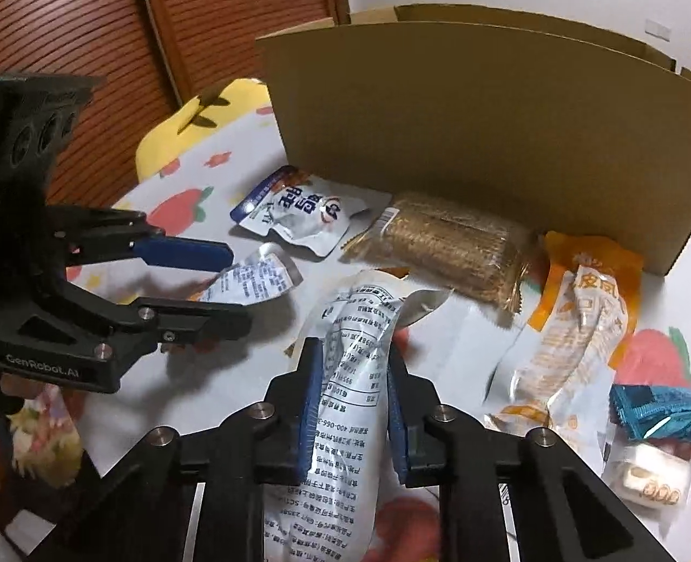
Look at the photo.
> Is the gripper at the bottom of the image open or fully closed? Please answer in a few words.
Partly open, with jaws apart.
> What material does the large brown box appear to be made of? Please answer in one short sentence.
The large brown box appears to be made of cardboard.
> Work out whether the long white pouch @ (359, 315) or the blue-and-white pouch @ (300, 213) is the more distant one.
The blue-and-white pouch.
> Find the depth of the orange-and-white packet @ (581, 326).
12.1 centimeters.
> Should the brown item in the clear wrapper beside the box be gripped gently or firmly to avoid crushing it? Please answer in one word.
Gently
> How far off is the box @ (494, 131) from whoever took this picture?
15.1 centimeters.
